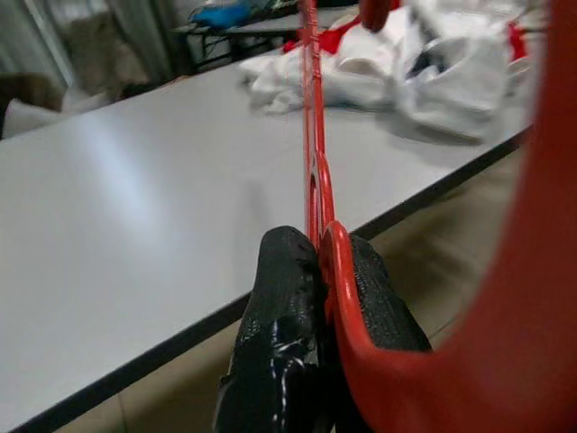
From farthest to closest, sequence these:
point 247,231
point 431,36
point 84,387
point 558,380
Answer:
1. point 431,36
2. point 247,231
3. point 84,387
4. point 558,380

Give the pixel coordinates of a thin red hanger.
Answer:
(310,135)

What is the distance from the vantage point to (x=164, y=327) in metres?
0.199

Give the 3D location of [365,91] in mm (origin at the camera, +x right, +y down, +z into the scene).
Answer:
(80, -127, 378)

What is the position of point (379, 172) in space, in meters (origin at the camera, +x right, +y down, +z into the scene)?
(0.072, -0.033, 0.289)

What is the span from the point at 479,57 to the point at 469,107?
0.041 meters

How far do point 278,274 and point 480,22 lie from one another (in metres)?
0.449

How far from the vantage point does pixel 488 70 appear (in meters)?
0.290

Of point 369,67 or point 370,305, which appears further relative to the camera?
point 369,67

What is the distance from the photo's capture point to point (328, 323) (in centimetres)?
6.5

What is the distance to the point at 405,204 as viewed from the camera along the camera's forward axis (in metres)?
0.253

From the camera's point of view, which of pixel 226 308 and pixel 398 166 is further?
pixel 398 166

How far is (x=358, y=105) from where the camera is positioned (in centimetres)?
40.4

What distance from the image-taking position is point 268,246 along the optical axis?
8.3 centimetres

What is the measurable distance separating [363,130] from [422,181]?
11.2 centimetres

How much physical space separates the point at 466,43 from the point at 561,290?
305 millimetres

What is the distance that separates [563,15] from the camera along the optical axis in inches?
2.10

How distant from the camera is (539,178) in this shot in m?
0.054
